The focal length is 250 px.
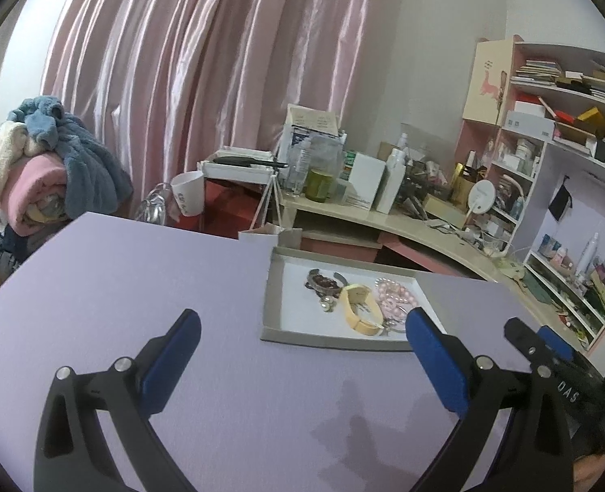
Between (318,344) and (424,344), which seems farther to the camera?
(318,344)

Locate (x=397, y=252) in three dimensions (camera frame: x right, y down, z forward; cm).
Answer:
(33.8, 2.3, 84.8)

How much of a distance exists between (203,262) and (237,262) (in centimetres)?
5.8

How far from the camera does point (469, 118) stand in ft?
3.222

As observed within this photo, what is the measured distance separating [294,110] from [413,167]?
1.974 ft

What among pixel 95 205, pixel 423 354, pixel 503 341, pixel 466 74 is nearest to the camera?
pixel 423 354

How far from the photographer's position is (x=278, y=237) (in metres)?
0.700

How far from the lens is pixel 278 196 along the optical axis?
2.399 feet

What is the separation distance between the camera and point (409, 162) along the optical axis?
1002mm

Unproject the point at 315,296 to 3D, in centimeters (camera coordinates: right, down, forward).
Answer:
(2.0, 7.9, 38.3)

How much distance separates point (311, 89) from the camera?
935 millimetres

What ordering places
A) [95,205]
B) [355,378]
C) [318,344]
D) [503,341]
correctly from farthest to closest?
[95,205] → [503,341] → [318,344] → [355,378]

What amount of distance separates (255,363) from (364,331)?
0.157m

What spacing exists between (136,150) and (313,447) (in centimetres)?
118.6

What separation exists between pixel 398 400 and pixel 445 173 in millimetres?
1247

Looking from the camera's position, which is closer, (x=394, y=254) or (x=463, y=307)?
(x=463, y=307)

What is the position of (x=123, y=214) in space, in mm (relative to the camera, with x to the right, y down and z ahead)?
(-872, -148, 981)

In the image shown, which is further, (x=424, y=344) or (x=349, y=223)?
(x=349, y=223)

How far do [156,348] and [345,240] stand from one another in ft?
2.638

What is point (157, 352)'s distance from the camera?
0.070 meters

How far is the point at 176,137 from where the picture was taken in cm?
86.3

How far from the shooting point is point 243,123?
90.2 centimetres

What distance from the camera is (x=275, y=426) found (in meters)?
0.193
